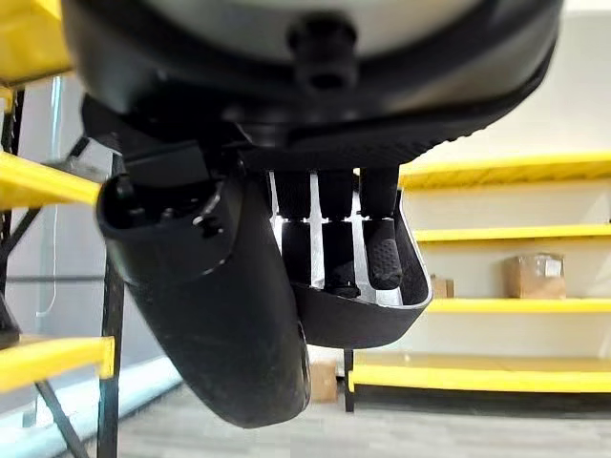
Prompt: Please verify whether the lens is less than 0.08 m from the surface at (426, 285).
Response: No

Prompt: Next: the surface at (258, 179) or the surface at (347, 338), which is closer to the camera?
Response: The surface at (258, 179)

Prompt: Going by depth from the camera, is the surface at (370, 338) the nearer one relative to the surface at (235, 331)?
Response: No

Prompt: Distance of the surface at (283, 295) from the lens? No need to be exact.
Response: 0.08 m

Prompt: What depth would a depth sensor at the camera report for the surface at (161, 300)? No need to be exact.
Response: 0.06 m

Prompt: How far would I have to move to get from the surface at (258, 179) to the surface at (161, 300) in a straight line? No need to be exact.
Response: 0.03 m

